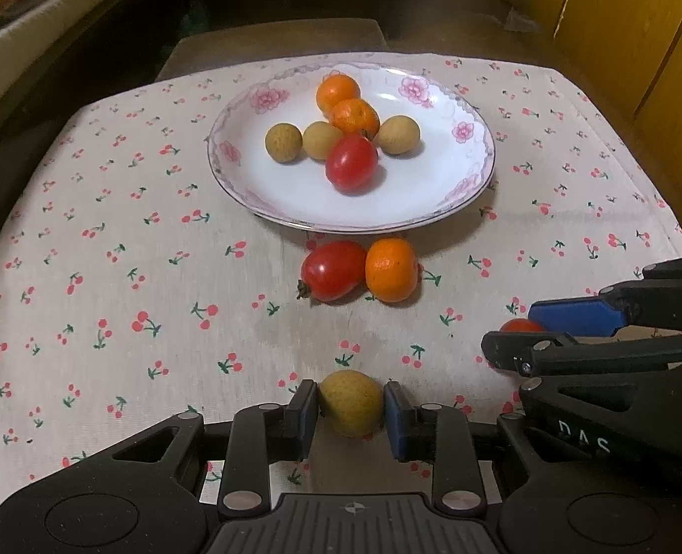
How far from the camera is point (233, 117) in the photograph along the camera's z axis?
0.787ft

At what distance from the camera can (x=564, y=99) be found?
0.316 meters

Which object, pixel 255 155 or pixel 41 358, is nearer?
pixel 41 358

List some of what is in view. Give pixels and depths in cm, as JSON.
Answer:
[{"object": "loose tomato", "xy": [333, 270], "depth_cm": 18.1}, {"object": "white flowered plate", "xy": [435, 188], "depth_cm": 22.9}, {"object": "tan longan", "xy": [350, 403], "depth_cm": 14.1}, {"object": "cherry-print cloth", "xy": [107, 277], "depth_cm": 20.1}]

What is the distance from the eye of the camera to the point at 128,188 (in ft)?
0.796

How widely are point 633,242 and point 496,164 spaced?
126mm

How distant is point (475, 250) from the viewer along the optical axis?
21.6 cm

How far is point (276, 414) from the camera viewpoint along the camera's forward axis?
0.108 meters

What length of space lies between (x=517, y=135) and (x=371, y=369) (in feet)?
0.781

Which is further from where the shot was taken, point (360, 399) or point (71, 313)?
point (71, 313)

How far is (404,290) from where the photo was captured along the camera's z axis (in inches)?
7.13

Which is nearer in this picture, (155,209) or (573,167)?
(155,209)

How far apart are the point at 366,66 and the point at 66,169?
0.912 ft

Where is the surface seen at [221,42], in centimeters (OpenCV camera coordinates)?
(-15.7, -30.8, 39.7)

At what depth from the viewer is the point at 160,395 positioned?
0.168 metres

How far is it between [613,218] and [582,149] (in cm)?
8.3

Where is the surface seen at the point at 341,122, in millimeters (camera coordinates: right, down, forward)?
(-1, -103, 235)

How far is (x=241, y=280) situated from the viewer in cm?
20.3
